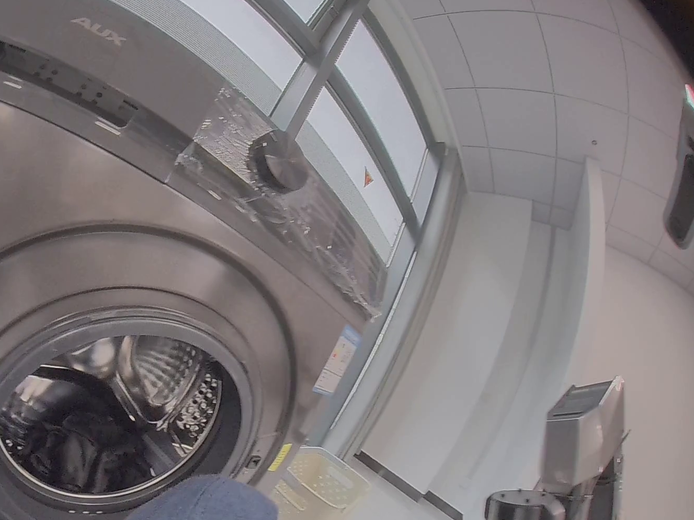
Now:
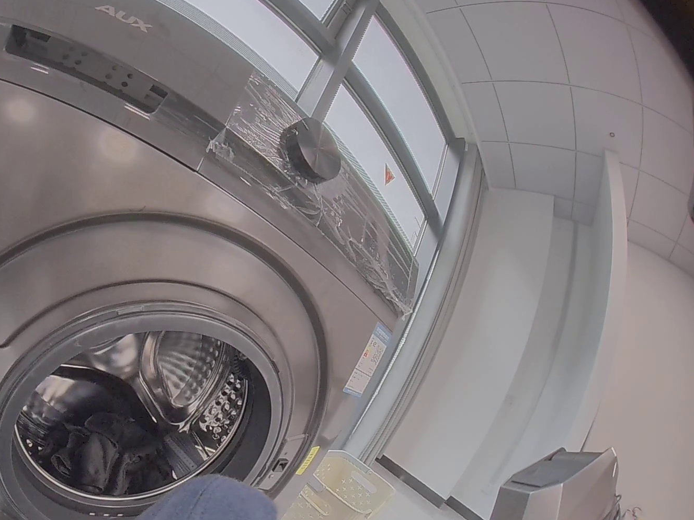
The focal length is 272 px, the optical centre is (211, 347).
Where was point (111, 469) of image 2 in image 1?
[89, 467]
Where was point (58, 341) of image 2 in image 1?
[35, 345]
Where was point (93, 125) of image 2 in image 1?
[66, 138]
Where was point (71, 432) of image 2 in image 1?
[50, 432]
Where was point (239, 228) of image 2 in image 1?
[208, 238]
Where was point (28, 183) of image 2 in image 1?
[6, 195]
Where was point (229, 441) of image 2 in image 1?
[204, 439]
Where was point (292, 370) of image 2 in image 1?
[261, 372]
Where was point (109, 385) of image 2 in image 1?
[87, 385]
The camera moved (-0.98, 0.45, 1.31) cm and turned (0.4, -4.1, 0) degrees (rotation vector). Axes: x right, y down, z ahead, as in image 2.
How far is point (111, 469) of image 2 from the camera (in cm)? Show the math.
In image 1: (89, 467)
Lens distortion: too large to triangulate
Depth ≈ 39.7 cm
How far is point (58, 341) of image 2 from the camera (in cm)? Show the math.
In image 1: (35, 345)
Lens distortion: too large to triangulate
Depth ≈ 18.5 cm
